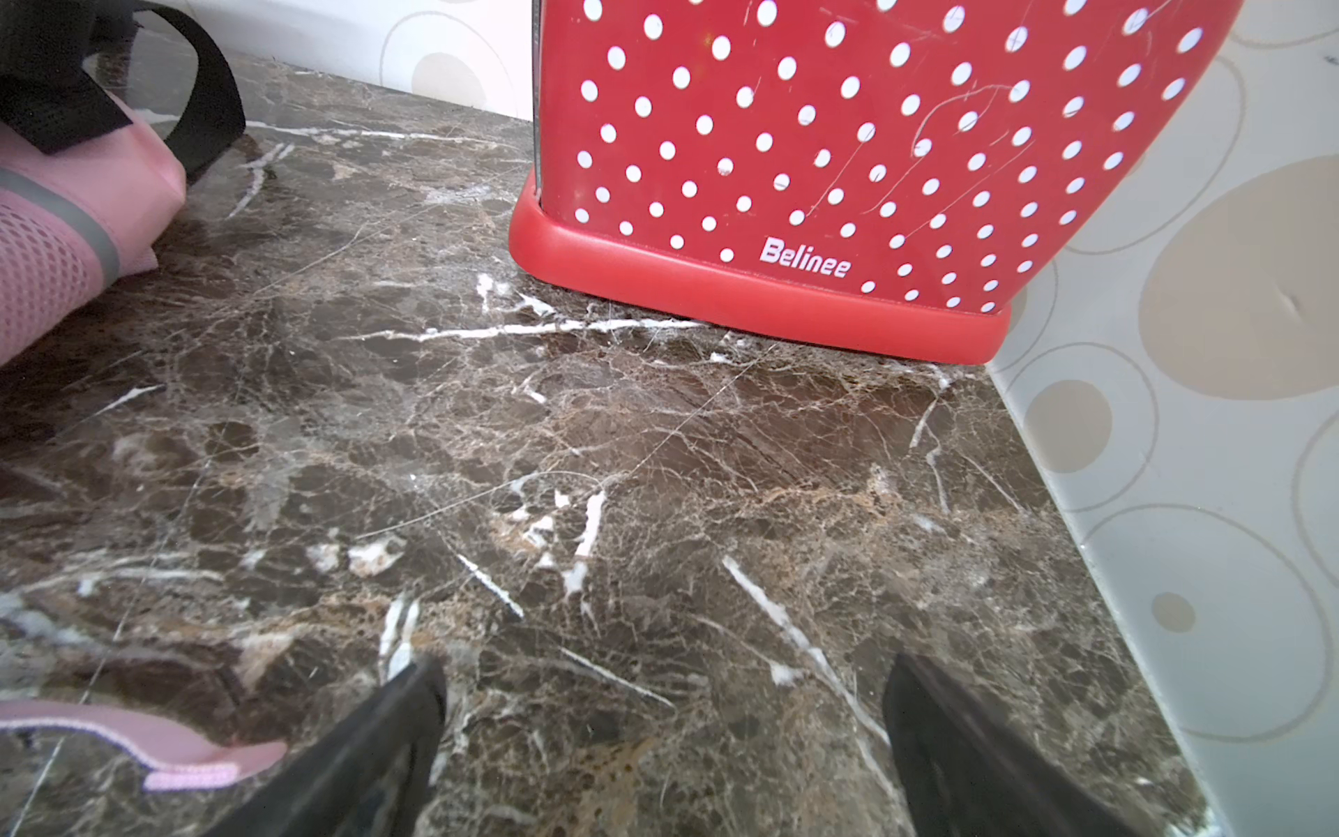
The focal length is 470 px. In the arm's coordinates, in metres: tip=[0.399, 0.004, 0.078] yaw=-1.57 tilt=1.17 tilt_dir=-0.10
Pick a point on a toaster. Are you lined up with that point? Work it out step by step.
Toaster: at (796, 146)
Where the gripper would land if lowered vertically: (621, 734)
Gap right in the picture ≈ 0.043 m
Gap up in the picture ≈ 0.173 m
Picture right, in the arm's axes = (cos(yaw), sin(yaw)) = (cos(-1.57), sin(-1.57)) = (0.001, -1.000)
Picture up, in the arm's axes = (-sin(yaw), cos(yaw)) = (1.000, 0.001)
Move = gap right × picture right + gap up × picture up = 0.043 × (0.001, -1.000) + 0.173 × (1.000, 0.001) = (0.173, -0.043) m
New position = tip + move = (0.399, 0.004) + (0.173, -0.043) = (0.572, -0.039) m
Distance to move = √(0.173² + (-0.043)²) = 0.178 m
Lined up (within 0.02 m)? 0.178 ≥ 0.02, so no
